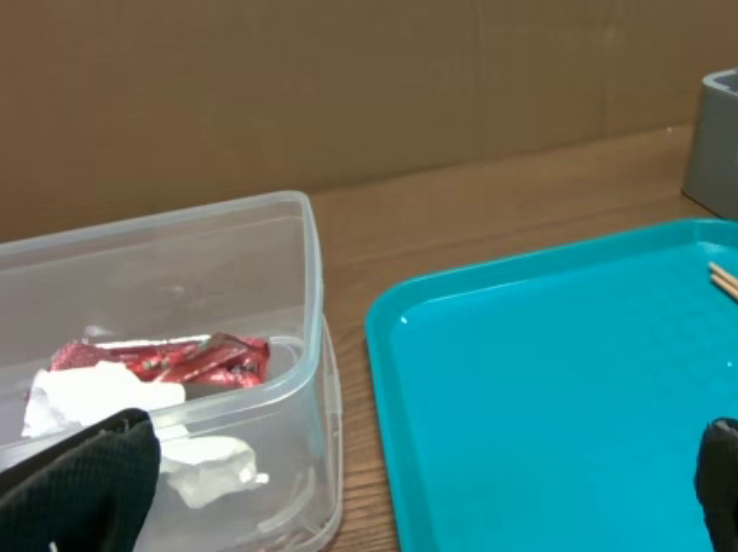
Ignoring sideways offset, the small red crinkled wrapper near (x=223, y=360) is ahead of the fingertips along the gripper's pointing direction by 194 millimeters.
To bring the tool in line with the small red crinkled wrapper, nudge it left.
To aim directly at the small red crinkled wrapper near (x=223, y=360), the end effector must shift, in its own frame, down.
